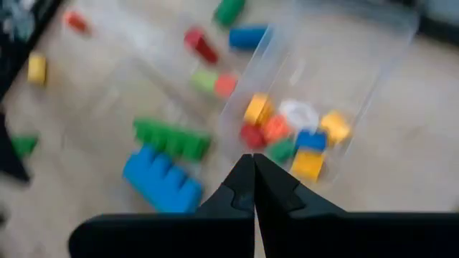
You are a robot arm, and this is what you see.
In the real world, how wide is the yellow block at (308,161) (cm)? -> About 3.2 cm.
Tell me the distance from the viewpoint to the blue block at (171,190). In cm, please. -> The depth is 32.9 cm.
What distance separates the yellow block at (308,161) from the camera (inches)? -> 10.8 in or so.
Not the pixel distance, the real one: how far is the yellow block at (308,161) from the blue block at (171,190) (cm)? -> Roughly 19.2 cm.
